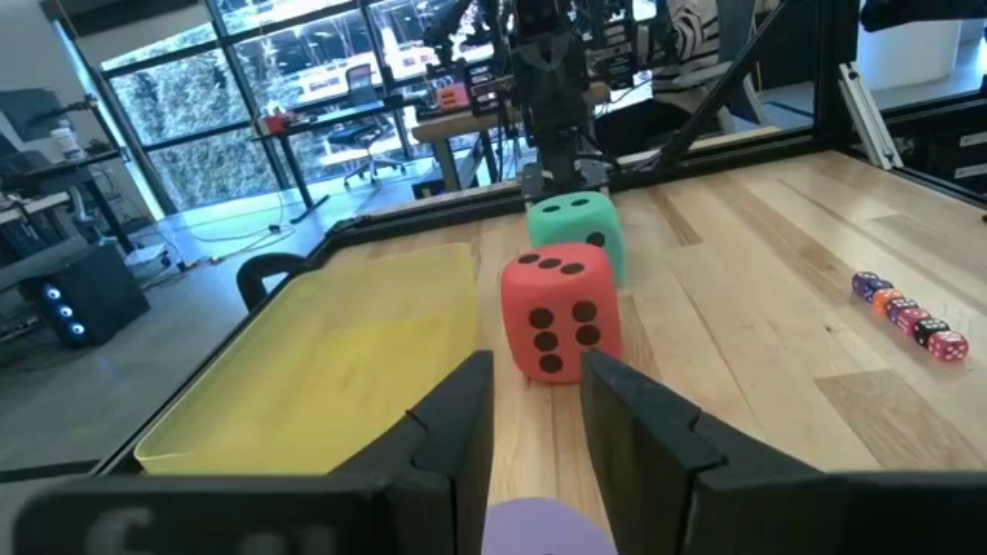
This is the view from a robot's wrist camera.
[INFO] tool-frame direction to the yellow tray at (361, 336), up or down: down
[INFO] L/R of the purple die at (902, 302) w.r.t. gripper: right
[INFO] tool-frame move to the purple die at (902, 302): right 26 centimetres; down 7 centimetres; forward 21 centimetres
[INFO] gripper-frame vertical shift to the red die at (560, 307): down 7 centimetres
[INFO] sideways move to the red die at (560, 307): right 3 centimetres
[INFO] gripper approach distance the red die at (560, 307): 21 centimetres
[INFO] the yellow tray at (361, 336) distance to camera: 50 centimetres
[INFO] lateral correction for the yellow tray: left
